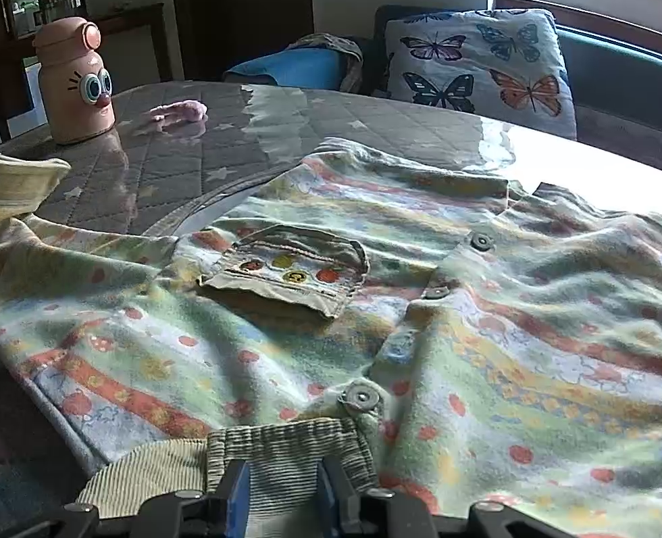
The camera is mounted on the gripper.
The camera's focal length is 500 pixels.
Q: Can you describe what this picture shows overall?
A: A pastel button-up garment with stripes and dots is spread out in front of dark gripper fingers. A pinkish container with cartoon eyes and a small pink item are behind it on the left. Further back is a white cushion with butterflies on it, and bright light comes in from the right.
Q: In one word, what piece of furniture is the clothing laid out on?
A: Table
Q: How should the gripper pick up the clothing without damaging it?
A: Pinch a fold of the fabric gently and avoid pulling on the buttons.
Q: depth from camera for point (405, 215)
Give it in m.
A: 0.341
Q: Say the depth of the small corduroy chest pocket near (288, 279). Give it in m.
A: 0.276
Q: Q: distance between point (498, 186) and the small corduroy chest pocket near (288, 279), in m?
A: 0.192
